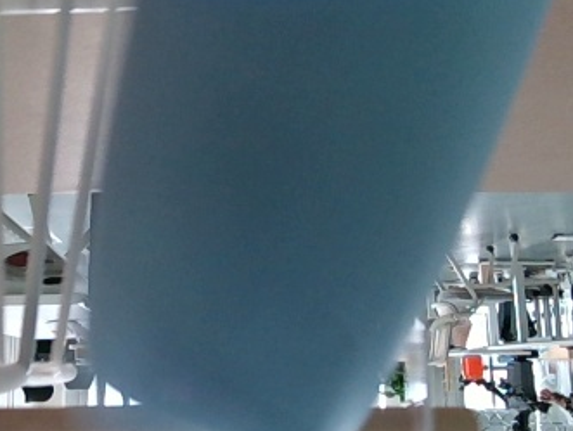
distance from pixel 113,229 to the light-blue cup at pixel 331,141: 5.3 centimetres
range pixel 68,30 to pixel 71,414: 17.1 centimetres
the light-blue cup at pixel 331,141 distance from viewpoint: 14.7 centimetres
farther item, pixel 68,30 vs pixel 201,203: pixel 68,30
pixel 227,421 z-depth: 15.2 centimetres
